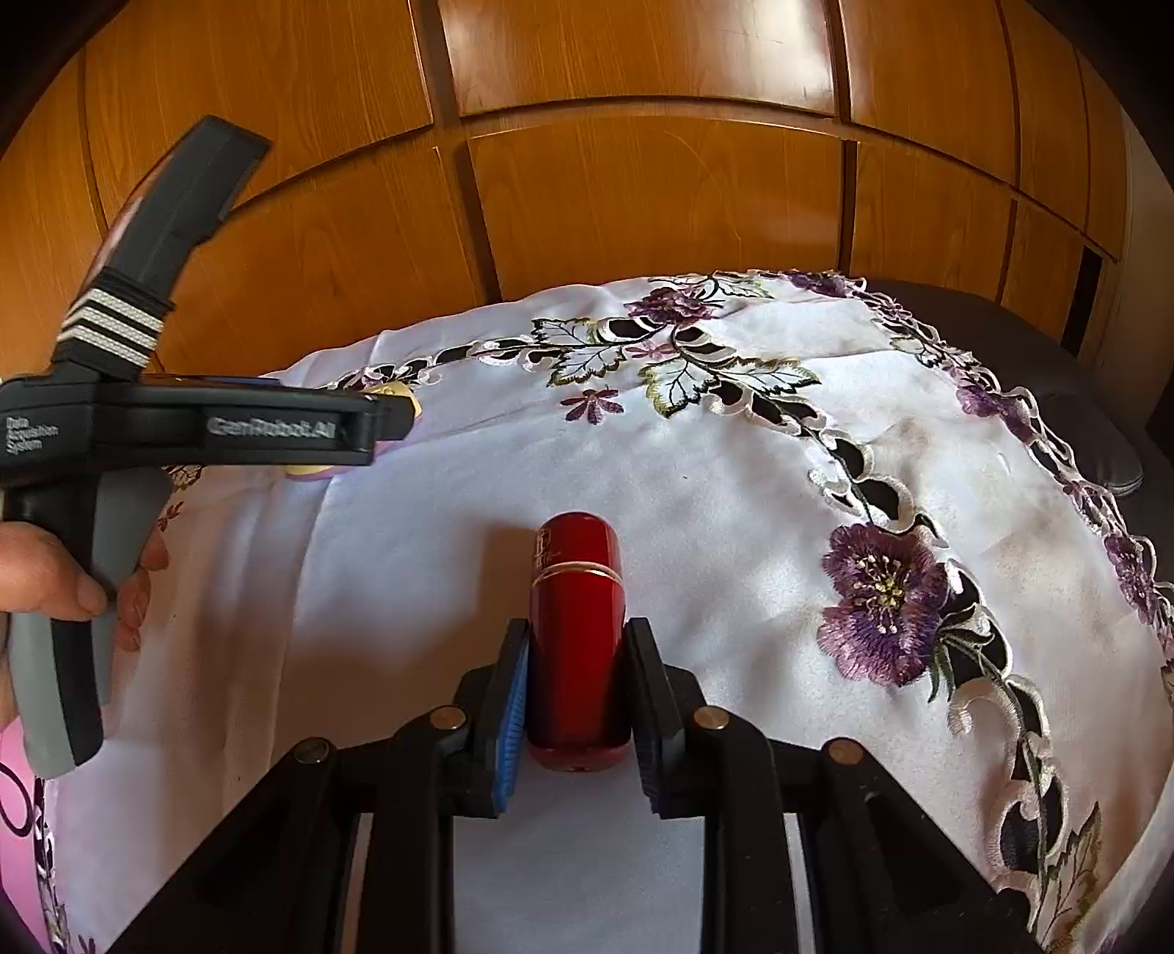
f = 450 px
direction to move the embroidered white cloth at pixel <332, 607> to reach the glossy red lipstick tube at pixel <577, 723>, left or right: right
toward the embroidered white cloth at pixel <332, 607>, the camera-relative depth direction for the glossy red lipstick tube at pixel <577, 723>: farther
